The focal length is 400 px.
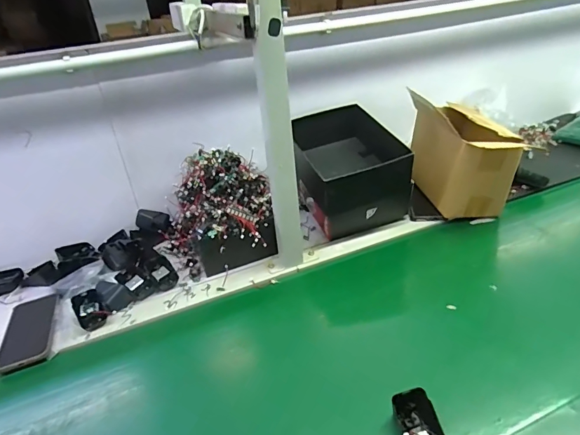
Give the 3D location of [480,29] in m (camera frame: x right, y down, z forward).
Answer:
(0.502, -0.493, 1.064)

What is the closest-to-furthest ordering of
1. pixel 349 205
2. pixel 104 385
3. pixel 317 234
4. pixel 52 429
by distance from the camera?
pixel 52 429, pixel 104 385, pixel 349 205, pixel 317 234

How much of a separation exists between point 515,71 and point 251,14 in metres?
0.97

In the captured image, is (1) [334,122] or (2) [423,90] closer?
(1) [334,122]

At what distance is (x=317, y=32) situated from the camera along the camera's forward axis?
0.86 m

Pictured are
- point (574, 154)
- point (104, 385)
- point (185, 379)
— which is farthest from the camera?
point (574, 154)

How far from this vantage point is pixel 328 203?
74.8 cm

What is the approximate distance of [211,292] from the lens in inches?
28.78

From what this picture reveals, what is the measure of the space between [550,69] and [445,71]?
0.37 meters

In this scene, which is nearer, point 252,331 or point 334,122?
point 252,331

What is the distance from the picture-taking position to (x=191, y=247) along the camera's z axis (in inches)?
33.47

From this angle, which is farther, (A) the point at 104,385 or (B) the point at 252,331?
(B) the point at 252,331

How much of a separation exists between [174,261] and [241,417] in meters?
0.32

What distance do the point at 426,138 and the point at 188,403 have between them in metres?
0.72

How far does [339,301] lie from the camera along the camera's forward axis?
767 millimetres

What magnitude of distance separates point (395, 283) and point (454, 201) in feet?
0.72

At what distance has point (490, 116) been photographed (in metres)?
1.08

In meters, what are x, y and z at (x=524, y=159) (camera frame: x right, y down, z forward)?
(0.621, -0.153, 1.070)

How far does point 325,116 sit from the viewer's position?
89.9 cm

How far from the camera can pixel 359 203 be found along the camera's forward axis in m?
0.79

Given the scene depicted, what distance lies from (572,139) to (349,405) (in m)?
0.97

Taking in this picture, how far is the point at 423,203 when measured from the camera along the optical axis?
3.178ft

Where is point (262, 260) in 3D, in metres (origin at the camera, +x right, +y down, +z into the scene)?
(-0.053, 0.084, 0.789)
